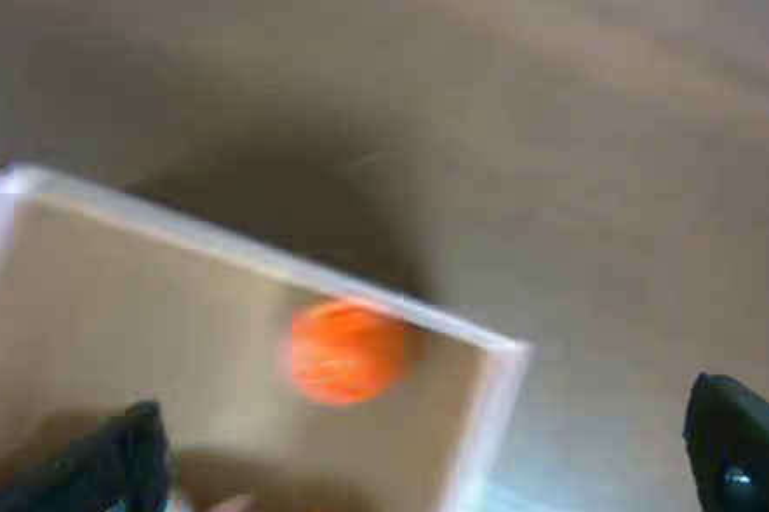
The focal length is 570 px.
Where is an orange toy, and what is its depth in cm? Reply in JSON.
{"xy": [352, 342], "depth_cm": 26.9}
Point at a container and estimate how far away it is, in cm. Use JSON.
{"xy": [103, 305], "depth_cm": 27.7}
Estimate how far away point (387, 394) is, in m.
0.301
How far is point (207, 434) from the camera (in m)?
0.284
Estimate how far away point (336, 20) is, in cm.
30.2
